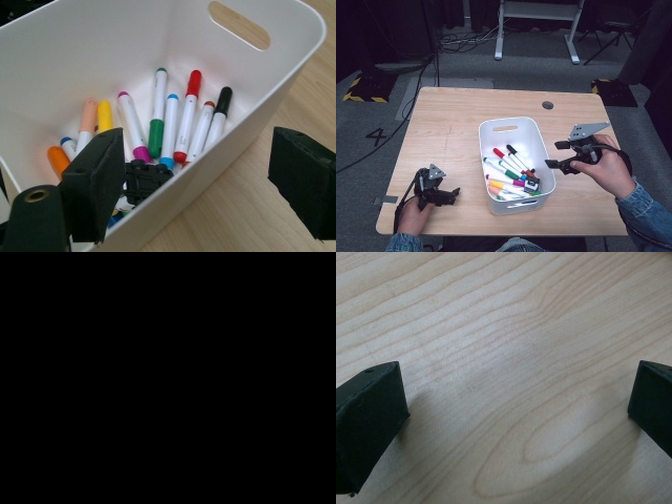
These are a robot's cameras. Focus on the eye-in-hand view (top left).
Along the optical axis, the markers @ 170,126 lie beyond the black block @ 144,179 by 5.5cm.
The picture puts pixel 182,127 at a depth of 27.9cm.
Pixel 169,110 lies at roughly 29.1cm from the camera.
